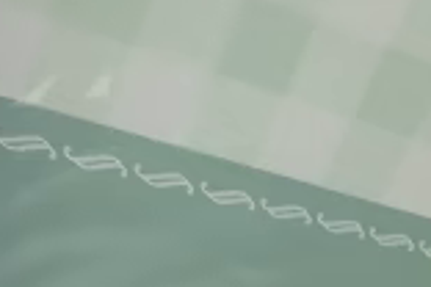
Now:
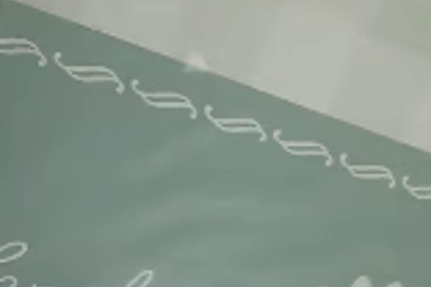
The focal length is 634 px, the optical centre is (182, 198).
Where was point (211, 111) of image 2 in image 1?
[70, 151]
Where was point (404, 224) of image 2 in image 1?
[268, 244]
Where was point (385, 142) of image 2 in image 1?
[241, 168]
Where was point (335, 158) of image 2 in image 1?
[196, 187]
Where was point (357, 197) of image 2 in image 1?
[221, 222]
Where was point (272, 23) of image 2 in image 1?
[120, 64]
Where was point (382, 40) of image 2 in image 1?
[227, 74]
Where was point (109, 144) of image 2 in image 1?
out of view
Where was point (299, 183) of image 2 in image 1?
[164, 213]
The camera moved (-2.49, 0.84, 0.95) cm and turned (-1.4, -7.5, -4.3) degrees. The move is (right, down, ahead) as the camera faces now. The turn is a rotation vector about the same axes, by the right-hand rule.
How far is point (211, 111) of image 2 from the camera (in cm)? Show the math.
In image 1: (70, 151)
Lens distortion: small
Corrected for the turn = (70, 151) rotated by (1.4, 7.5, 4.3) degrees = (158, 131)
Parallax in x = 158 − 211 = -53 px
Pixels from centre = 158 − 182 = -24 px
Depth = (focal length × move right − pixels from centre × move ahead) ÷ parallax = (634 × (-2.49) − (-24) × 0.95) ÷ (-53) = (-1578.66 − (-22.8)) ÷ (-53) = -1555.86 ÷ (-53) = 29.4 cm
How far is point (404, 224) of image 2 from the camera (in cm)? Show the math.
In image 1: (268, 244)
Lens distortion: small
Corrected for the turn = (268, 244) rotated by (1.4, 7.5, 4.3) degrees = (351, 239)
Parallax in x = 351 − 404 = -53 px
Pixels from centre = 351 − 182 = 169 px
Depth = (focal length × move right − pixels from centre × move ahead) ÷ parallax = (634 × (-2.49) − 169 × 0.95) ÷ (-53) = (-1578.66 − 160.55) ÷ (-53) = -1739.21 ÷ (-53) = 32.8 cm
